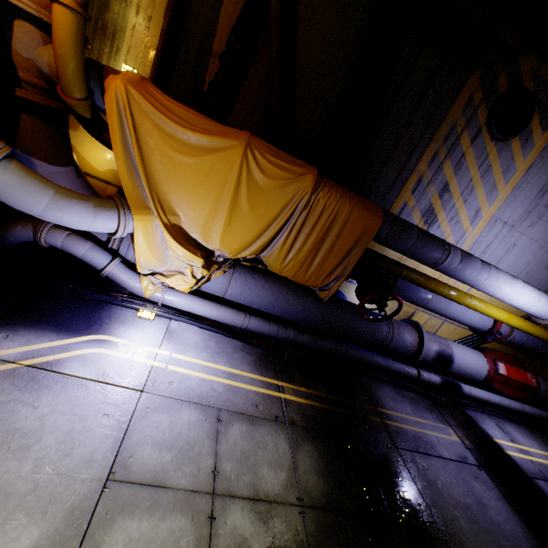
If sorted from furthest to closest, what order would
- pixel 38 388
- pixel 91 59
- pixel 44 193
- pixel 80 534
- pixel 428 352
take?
pixel 428 352, pixel 91 59, pixel 44 193, pixel 38 388, pixel 80 534

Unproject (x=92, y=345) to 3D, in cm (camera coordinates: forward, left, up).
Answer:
(273, 181, -71)

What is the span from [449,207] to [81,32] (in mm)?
5994

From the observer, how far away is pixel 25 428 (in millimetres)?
1900

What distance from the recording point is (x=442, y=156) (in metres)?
4.94

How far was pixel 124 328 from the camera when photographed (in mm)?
3113

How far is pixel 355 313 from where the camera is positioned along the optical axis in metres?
4.75

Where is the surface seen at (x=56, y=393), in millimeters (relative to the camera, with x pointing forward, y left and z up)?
(2189, 1734, -954)

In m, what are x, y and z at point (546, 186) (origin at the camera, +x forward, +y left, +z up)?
(5.41, -5.39, 1.73)

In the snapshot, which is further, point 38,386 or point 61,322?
point 61,322

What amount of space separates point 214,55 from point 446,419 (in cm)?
663

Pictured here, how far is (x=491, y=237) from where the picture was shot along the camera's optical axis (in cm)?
574

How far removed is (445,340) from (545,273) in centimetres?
319

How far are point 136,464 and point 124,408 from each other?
18.9 inches

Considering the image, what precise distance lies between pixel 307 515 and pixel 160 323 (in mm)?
2489

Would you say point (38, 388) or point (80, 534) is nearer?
point (80, 534)

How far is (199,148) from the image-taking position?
326cm

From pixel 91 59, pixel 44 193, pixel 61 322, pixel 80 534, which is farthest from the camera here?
pixel 91 59

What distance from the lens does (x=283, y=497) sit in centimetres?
225

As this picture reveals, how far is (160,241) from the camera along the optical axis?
11.3ft

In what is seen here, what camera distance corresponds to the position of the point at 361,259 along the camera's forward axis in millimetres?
4395

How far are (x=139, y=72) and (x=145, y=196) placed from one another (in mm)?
2196
